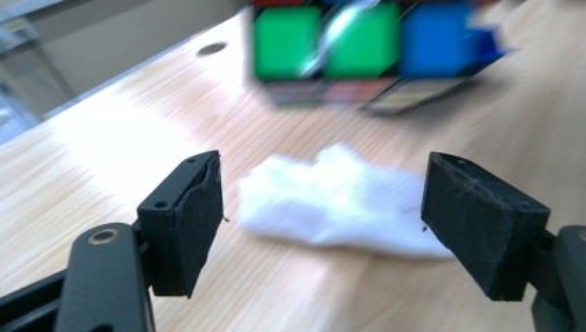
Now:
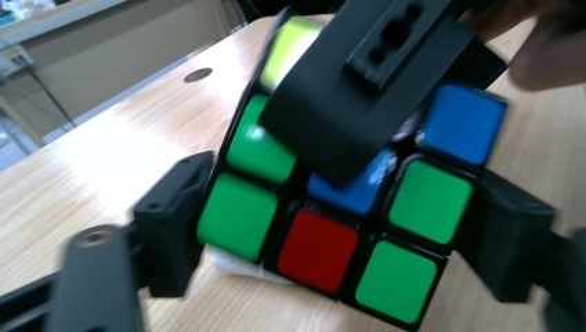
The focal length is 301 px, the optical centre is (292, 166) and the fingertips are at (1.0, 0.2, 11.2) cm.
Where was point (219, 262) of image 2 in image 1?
[249, 222]
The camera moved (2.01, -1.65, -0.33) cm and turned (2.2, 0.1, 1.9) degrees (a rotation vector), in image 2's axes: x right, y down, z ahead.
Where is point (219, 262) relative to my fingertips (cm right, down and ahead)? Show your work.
Match in image 1: (249, 222)
Lens distortion: small
With the camera's turn undone = (249, 222) rotated by (-2.2, -0.1, -1.9) degrees = (250, 235)
Parallax in x = 250 - 219 = 31 px
Pixels from centre = 250 - 292 = -42 px
Depth = (focal length * move right - pixels from centre * move ahead) / parallax = (301 * 2.01 - (-42) * (-0.33)) / 31 = (605.01 - 13.86) / 31 = 591.15 / 31 = 19.1 cm
Right of the camera = (x - centre x) * depth / focal length = (219 - 292) * 19.1 / 301 = -4.6 cm
Down from the camera = (y - centre y) * depth / focal length = (262 - 166) * 19.1 / 301 = 6.1 cm
Offset = (right, down, depth) - fingertips = (-4.6, 6.1, 19.1) - (1.0, 0.2, 11.2) = (-5.6, 5.9, 7.9) cm
Would closing now pinch that exact spot? no
